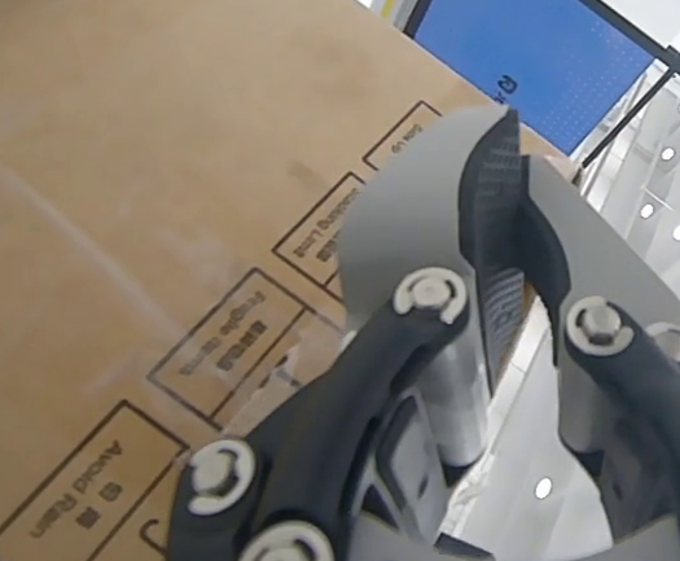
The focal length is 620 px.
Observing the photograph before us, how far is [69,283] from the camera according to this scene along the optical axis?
126mm

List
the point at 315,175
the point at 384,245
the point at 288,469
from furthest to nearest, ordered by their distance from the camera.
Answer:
the point at 315,175
the point at 384,245
the point at 288,469

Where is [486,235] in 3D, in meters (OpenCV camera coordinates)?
(0.025, -0.007, 0.109)

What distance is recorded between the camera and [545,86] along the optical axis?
8.216 ft

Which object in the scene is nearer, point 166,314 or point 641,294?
point 641,294

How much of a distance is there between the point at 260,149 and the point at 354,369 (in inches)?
2.97

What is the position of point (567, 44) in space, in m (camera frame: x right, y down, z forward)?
(0.897, -0.949, 2.307)

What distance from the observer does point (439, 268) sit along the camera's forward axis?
95 millimetres

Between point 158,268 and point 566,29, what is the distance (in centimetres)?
251.8

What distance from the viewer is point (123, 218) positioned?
13.3 centimetres

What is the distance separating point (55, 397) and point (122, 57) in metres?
0.075

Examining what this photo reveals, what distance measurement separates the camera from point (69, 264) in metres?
0.127

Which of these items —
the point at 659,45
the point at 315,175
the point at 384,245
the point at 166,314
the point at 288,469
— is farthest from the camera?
the point at 659,45

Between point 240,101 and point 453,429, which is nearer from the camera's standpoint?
point 453,429

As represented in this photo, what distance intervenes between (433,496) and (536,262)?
4.2 cm

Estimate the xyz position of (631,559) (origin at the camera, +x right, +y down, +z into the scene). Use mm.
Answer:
(30, 29, 64)

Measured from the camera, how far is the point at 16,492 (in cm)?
11.1

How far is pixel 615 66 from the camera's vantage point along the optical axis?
224.8 centimetres

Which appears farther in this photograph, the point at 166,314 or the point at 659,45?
the point at 659,45

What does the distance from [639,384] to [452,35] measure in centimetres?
278.5

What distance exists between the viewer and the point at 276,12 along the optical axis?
0.167 m

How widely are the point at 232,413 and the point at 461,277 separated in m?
0.051

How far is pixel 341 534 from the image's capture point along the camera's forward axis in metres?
0.074
